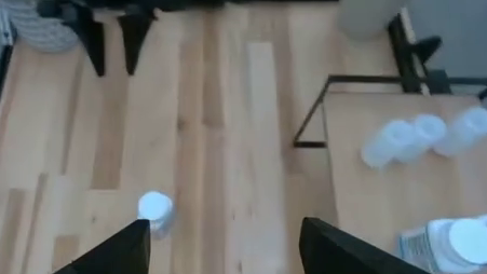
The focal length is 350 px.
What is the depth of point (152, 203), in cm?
46.4
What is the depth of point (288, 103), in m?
0.618
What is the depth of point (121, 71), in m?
0.649
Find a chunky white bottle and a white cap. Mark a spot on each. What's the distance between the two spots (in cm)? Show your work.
Chunky white bottle: at (392, 139), depth ≈ 35.9 cm
White cap: at (472, 238), depth ≈ 29.4 cm
Offset across the image ≈ 9.6 cm
Depth offset = 35.9 − 29.4 = 6.5 cm
Distance = √(offset across the image² + depth offset²) = √(9.6² + 6.5²) = 11.6 cm
